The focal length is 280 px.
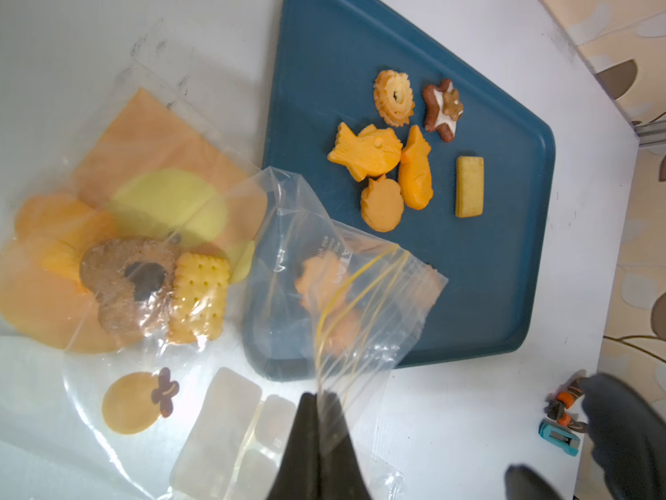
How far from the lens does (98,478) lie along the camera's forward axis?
0.505 feet

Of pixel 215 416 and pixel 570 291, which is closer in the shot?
pixel 215 416

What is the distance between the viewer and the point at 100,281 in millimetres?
136

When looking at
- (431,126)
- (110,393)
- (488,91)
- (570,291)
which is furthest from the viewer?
(570,291)

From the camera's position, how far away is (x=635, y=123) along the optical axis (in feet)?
1.929

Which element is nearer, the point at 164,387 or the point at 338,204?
the point at 164,387

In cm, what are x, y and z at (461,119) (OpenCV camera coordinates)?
(12.6, -12.0, 28.0)

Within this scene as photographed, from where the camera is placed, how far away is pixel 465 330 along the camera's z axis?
317 mm

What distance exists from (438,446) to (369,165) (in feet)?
0.987

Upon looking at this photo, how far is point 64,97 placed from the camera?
130mm

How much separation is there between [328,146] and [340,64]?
57mm

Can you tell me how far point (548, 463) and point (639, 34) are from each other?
624mm

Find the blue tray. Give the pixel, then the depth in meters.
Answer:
(484, 281), 0.327 meters

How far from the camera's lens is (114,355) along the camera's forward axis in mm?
147

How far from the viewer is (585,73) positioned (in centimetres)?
42.5

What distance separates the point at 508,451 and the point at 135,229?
519mm

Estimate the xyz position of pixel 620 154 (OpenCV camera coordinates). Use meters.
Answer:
(0.517, -0.161, 0.525)

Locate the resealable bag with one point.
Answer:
(393, 303)

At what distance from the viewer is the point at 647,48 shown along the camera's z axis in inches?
16.73
